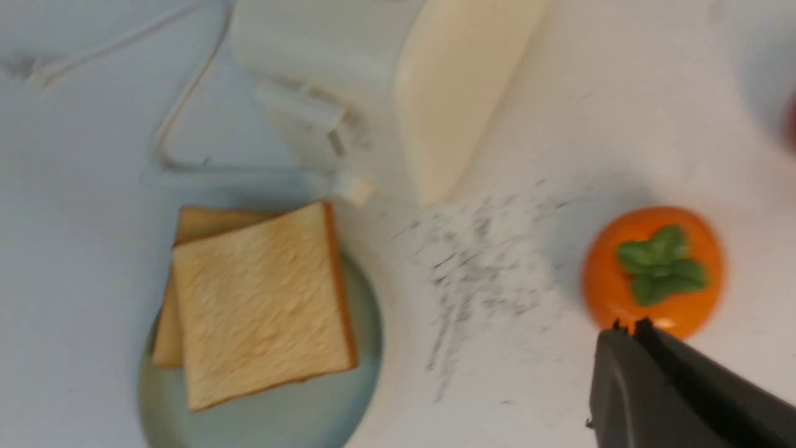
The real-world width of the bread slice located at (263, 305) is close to 108 mm.
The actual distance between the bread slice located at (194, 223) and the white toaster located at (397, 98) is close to 192 mm.
